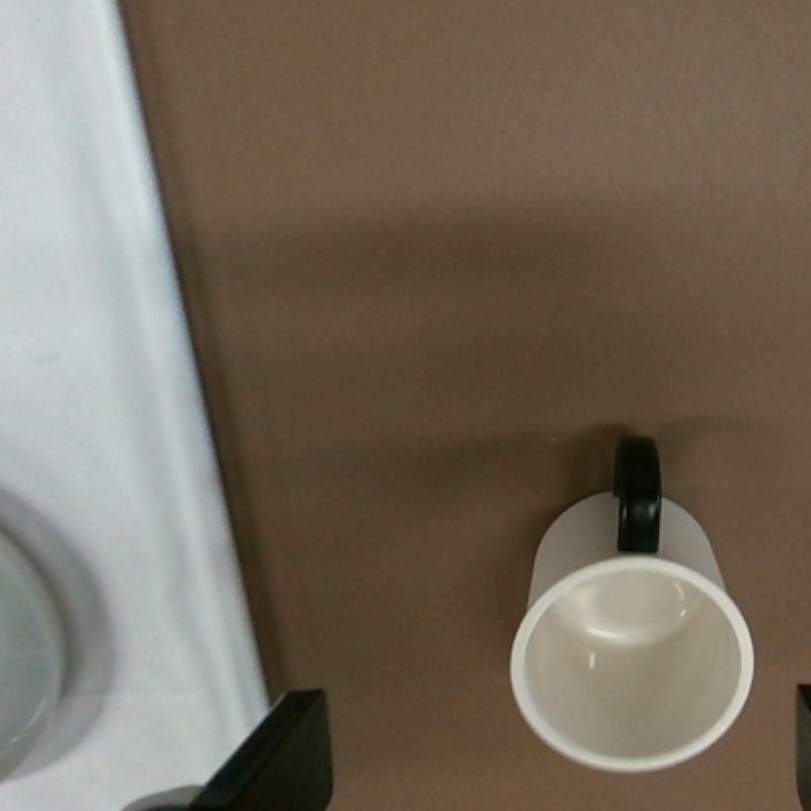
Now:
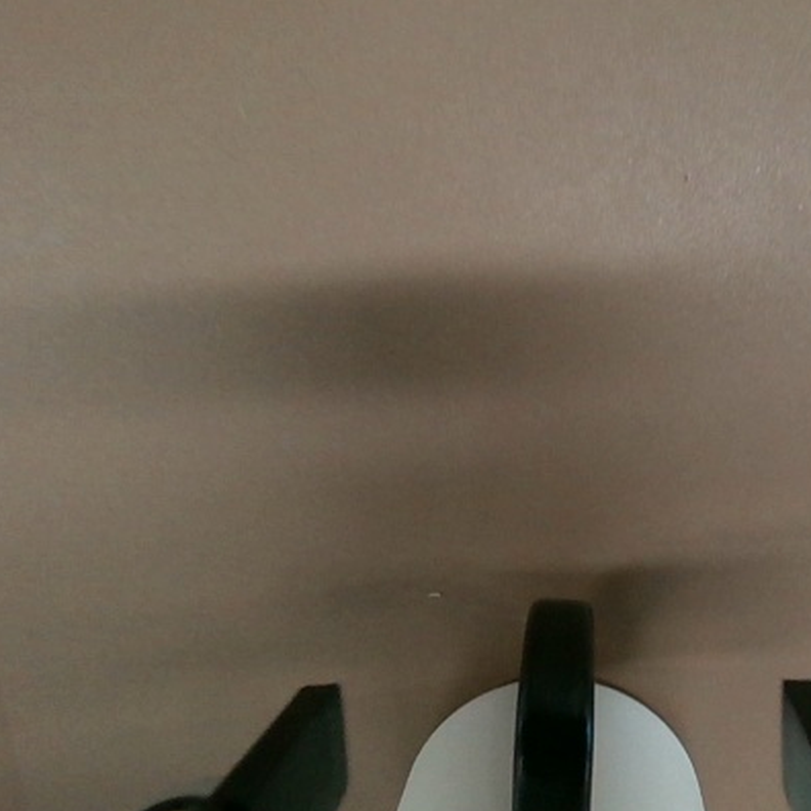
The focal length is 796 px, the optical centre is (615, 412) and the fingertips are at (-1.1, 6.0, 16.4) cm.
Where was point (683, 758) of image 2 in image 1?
[704, 537]
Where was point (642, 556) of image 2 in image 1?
[673, 414]
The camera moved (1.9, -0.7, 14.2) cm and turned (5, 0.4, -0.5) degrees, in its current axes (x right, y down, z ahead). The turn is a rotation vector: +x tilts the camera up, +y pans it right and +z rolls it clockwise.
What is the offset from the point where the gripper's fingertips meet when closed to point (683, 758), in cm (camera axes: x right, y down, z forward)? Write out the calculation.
Same point in image 1: (704, 537)
Lens distortion: small
Without the rotation = (704, 537) rotated by (-5, -0.4, 0.5) degrees = (698, 610)
Shift in y = 610 - 758 = -148 px
Pixels from centre = 610 - 412 = 198 px
Depth = (focal length · move down - pixels from centre · move ahead) / shift = (796 · (-0.7) - 198 · 14.2) / (-148) = (-557.2 - 2811.6) / (-148) = -3368.8 / (-148) = 22.8 cm
Right of the camera = (x - centre x) · depth / focal length = (683 - 615) · 22.8 / 796 = 1.9 cm
Down from the camera = (y - centre y) · depth / focal length = (758 - 412) · 22.8 / 796 = 9.9 cm
Offset = (right, down, depth) - fingertips = (1.9, 9.9, 22.8) - (-1.1, 6.0, 16.4) = (3.0, 3.9, 6.4) cm
If I closed now, would that point be between the fingertips? no
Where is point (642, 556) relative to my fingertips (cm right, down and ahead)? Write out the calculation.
Same point in image 1: (673, 414)
Lens distortion: small
Without the rotation = (673, 414) rotated by (-5, -0.4, 0.5) degrees = (667, 484)
Shift in y = 484 - 556 = -72 px
Pixels from centre = 484 - 412 = 72 px
Depth = (focal length · move down - pixels from centre · move ahead) / shift = (796 · (-0.7) - 72 · 14.2) / (-72) = (-557.2 - 1022.4) / (-72) = -1579.6 / (-72) = 21.9 cm
Right of the camera = (x - centre x) · depth / focal length = (642 - 615) · 21.9 / 796 = 0.7 cm
Down from the camera = (y - centre y) · depth / focal length = (556 - 412) · 21.9 / 796 = 4.0 cm
Offset = (right, down, depth) - fingertips = (0.7, 4.0, 21.9) - (-1.1, 6.0, 16.4) = (1.8, -2.0, 5.5) cm
If I closed now, would that point be between the fingertips? no
